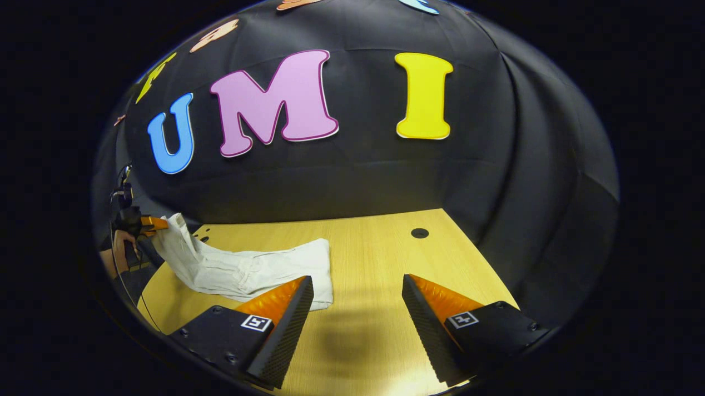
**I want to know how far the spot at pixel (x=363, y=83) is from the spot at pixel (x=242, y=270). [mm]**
692

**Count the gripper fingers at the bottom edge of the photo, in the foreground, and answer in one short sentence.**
There are two gripper fingers in the foreground.

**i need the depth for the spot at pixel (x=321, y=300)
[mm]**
326

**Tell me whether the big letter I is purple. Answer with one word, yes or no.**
No

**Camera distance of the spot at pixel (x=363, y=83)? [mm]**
375

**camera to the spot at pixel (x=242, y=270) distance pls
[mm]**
423

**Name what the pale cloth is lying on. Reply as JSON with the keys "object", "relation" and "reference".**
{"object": "pale cloth", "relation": "on", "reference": "wooden table"}

